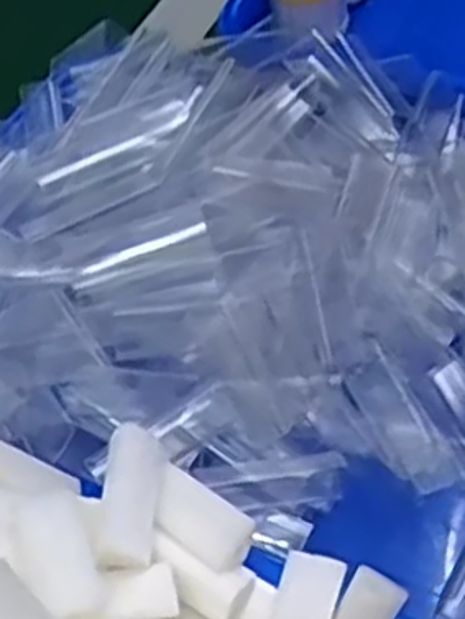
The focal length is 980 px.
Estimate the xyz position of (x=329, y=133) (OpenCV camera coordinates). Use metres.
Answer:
(0.041, -0.072, 0.421)

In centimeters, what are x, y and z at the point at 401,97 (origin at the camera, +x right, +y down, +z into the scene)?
(7.5, -9.3, 45.0)

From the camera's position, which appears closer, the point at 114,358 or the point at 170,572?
the point at 170,572

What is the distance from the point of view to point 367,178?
0.402 metres

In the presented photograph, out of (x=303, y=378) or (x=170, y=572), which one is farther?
(x=303, y=378)

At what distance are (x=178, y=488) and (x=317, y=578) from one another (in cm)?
5.6

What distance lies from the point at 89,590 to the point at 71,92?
0.880 ft

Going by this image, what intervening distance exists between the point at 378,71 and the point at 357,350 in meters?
0.145

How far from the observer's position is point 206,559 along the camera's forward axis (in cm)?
31.8

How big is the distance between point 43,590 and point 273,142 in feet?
0.680

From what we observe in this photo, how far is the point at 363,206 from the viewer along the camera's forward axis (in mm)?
398

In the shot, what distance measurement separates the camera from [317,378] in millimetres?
372

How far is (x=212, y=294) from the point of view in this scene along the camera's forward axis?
0.372 m

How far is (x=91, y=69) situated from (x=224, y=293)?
16.8 centimetres

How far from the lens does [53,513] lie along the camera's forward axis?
12.31 inches

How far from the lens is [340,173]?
0.411 meters

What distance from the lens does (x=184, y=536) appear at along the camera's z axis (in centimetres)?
32.2

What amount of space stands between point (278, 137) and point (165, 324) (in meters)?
0.094

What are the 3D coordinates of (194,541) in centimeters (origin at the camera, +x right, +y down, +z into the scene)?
(-1.3, 7.7, 32.1)

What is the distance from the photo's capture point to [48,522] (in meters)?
0.310
